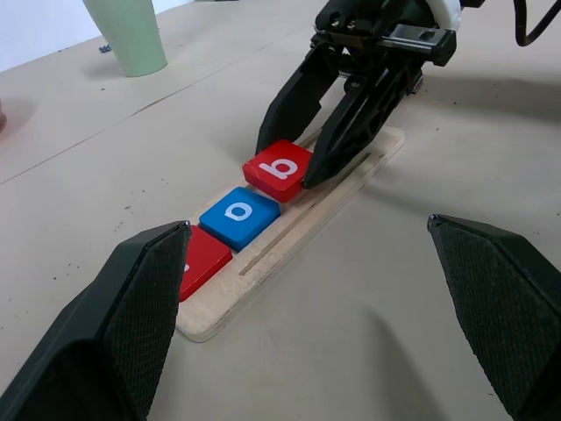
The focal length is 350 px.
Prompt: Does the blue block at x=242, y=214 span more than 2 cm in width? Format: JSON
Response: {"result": true}

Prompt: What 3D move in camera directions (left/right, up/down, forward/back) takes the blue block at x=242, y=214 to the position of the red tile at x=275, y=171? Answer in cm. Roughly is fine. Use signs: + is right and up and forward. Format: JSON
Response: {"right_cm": 2, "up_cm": 2, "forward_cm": 0}

